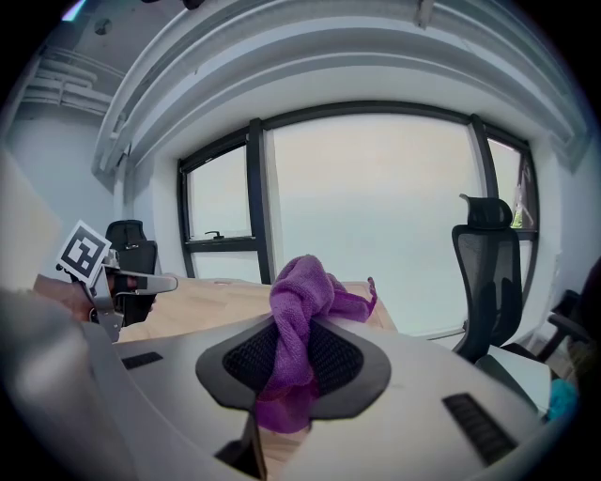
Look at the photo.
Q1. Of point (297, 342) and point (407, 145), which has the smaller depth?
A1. point (297, 342)

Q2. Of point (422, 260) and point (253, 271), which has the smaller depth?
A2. point (422, 260)

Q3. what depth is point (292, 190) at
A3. 34.9 in

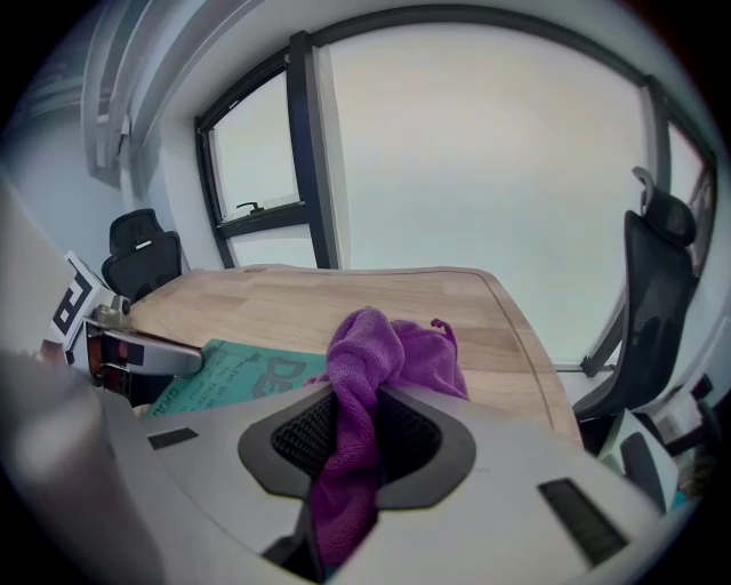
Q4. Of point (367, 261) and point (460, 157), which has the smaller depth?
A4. point (460, 157)

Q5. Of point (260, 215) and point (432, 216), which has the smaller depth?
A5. point (432, 216)

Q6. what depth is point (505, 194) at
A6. 18.5 in

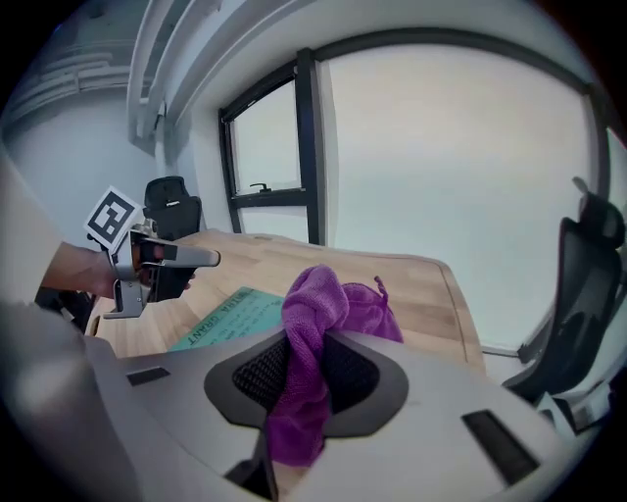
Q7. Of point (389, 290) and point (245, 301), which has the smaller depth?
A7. point (245, 301)

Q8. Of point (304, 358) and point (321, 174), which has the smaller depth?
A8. point (304, 358)

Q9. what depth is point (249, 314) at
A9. 7.8 in

